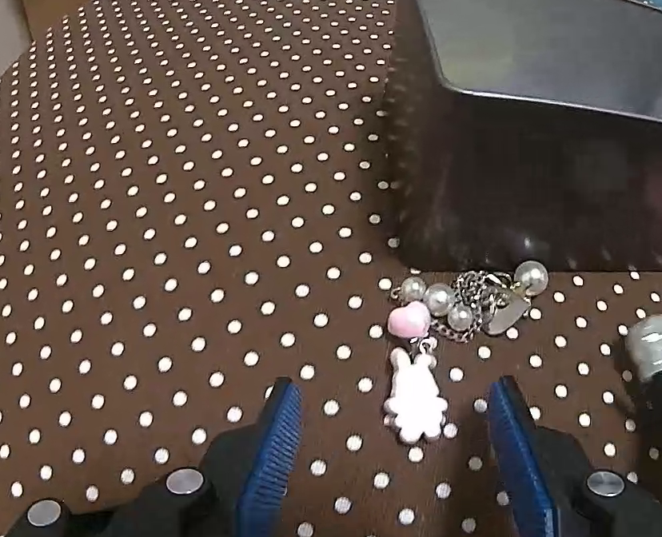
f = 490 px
The camera is separated from the dark open box at pixel (565, 178) by 12.3 cm.
The z-distance from the camera to the round bench at pixel (141, 178) is 18.2 cm.
From the lens, the white rabbit charm at pixel (417, 398) is about 12.8 cm away.
The distance of the round bench at pixel (141, 178) from the white rabbit charm at pixel (417, 398) is about 13.2 cm.
